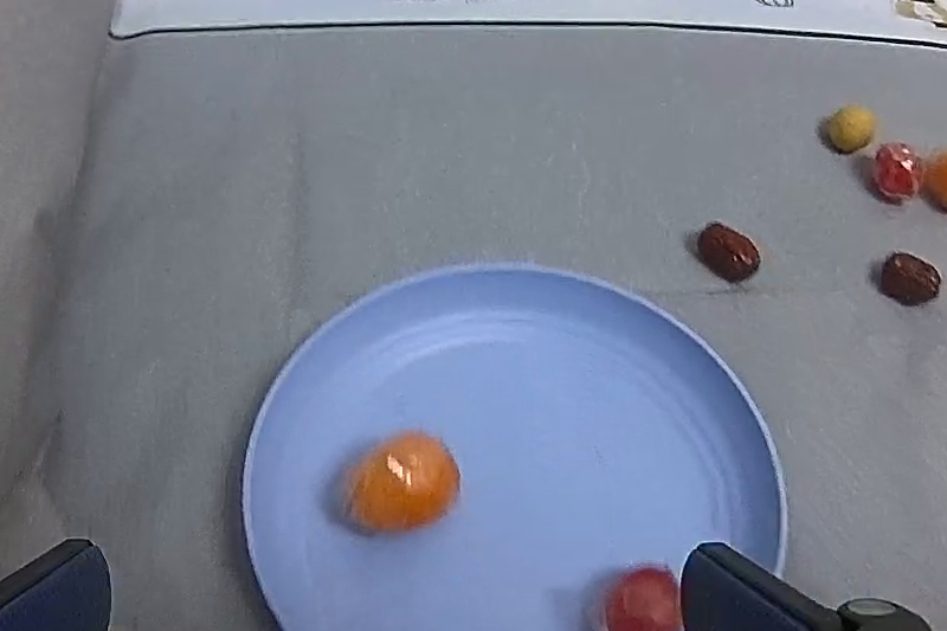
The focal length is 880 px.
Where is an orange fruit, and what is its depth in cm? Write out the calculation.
Position in the image: (404, 483)
Edges: (347, 511), (452, 459)
Apparent size = √((452 - 347)² + (511 - 459)²) = 117 px
Real size ≈ 4.1 cm
Distance from the camera = focal length × real size / apparent size = 880 × 4.1 / 117 = 30.8 cm
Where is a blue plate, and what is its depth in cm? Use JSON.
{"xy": [607, 445], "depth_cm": 33.5}
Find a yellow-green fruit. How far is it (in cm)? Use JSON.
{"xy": [851, 130], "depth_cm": 43.7}
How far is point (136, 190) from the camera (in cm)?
41.9
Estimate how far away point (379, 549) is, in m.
0.309
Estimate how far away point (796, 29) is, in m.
0.515
